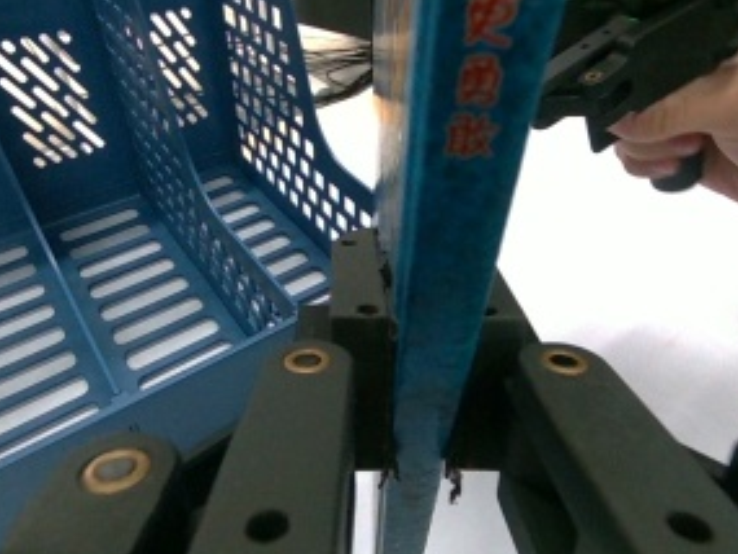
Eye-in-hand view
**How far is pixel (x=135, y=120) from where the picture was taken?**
~373mm

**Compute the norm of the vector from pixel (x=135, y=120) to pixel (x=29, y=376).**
~175mm

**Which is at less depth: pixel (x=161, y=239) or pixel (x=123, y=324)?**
Pixel (x=123, y=324)

